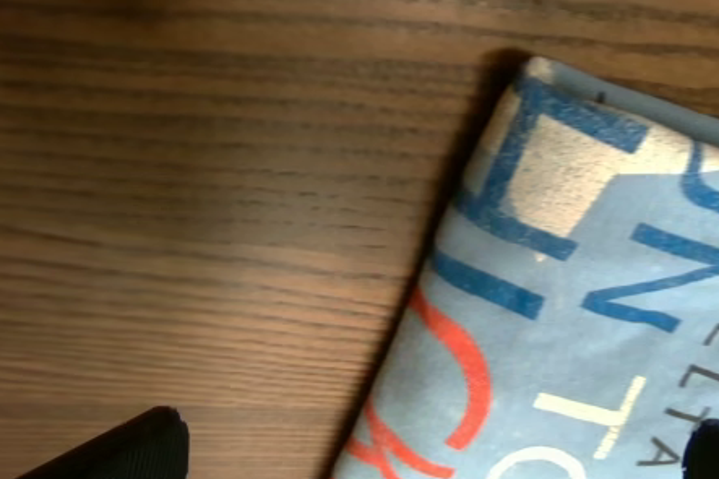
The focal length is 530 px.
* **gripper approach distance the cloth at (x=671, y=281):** 5.7 cm
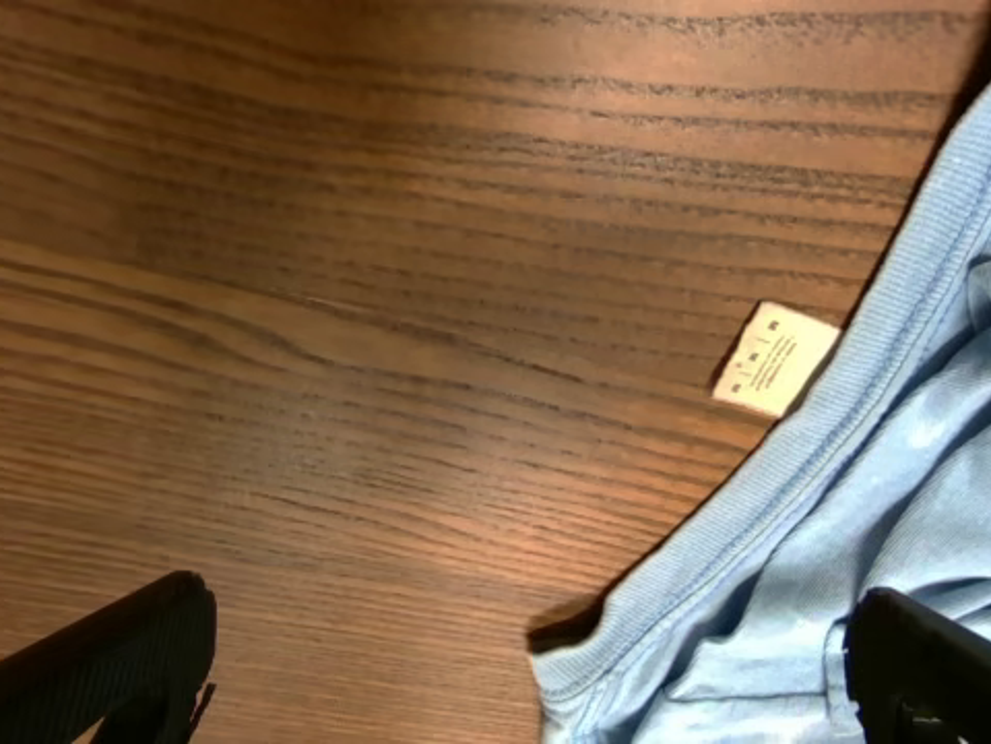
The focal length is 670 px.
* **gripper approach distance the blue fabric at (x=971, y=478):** 7.0 cm
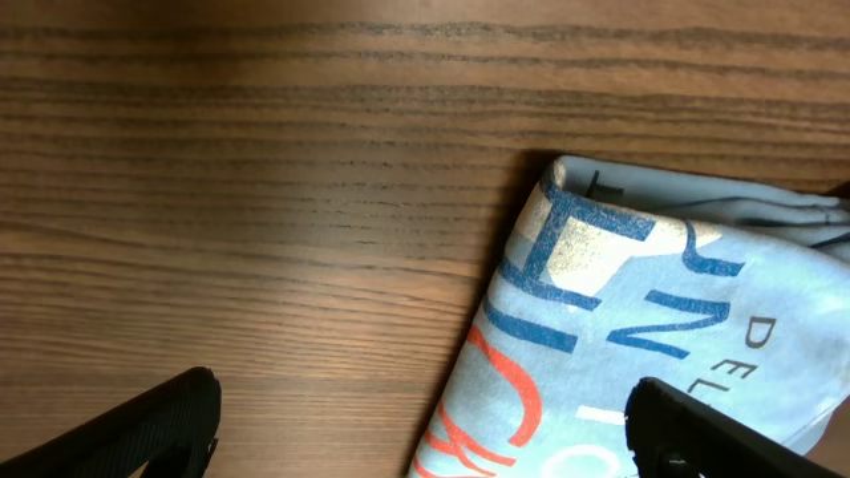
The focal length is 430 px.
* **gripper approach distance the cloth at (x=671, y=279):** 5.0 cm
